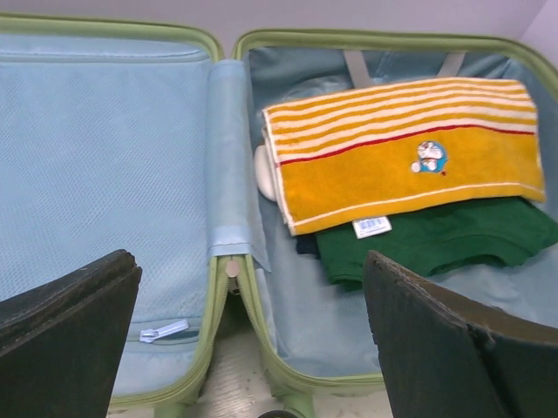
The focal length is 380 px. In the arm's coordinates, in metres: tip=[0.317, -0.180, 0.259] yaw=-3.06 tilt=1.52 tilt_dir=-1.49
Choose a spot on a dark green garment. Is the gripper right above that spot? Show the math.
Dark green garment: pixel (480, 231)
Where the gripper would land: (226, 389)
Error right in the image ≈ 0.256 m
Error up in the image ≈ 0.148 m
Image right, in the arm's axes = (cos(yaw), sin(yaw)) = (cos(-3.06), sin(-3.06)) = (-0.997, -0.082)
Image up, in the arm's axes = (-sin(yaw), cos(yaw)) = (0.082, -0.997)
Move = error right × image right + error up × image up = 0.256 × (-0.997, -0.082) + 0.148 × (0.082, -0.997) = (-0.243, -0.169) m
Goal = tip + move = (0.317, -0.180) + (-0.243, -0.169) = (0.074, -0.349) m
Distance to move = √((-0.243)² + (-0.169)²) = 0.296 m
Lined up (within 0.02 m)? 0.296 ≥ 0.02, so no
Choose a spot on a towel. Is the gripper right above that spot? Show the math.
Towel: pixel (401, 147)
Where the gripper would land: (226, 389)
Error right in the image ≈ 0.179 m
Error up in the image ≈ 0.238 m
Image right, in the arm's axes = (cos(yaw), sin(yaw)) = (cos(-3.06), sin(-3.06)) = (-0.997, -0.082)
Image up, in the arm's axes = (-sin(yaw), cos(yaw)) = (0.082, -0.997)
Move = error right × image right + error up × image up = 0.179 × (-0.997, -0.082) + 0.238 × (0.082, -0.997) = (-0.159, -0.252) m
Goal = tip + move = (0.317, -0.180) + (-0.159, -0.252) = (0.158, -0.432) m
Distance to move = √((-0.159)² + (-0.252)²) = 0.298 m
Lined up (within 0.02 m)? 0.298 ≥ 0.02, so no
